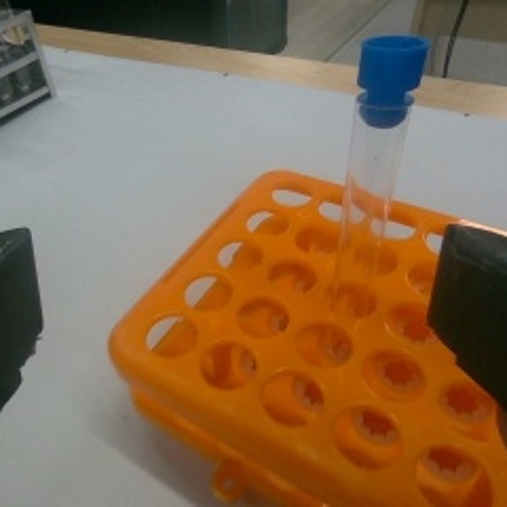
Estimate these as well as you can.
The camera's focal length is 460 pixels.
The span of the blue cap at (393, 53) from edge to edge is 14 mm.
The longest side of the blue cap at (393, 53) is approximately 23 mm.
Given the blue cap at (393, 53) and the orange rack, the farther one from the lens is the orange rack.
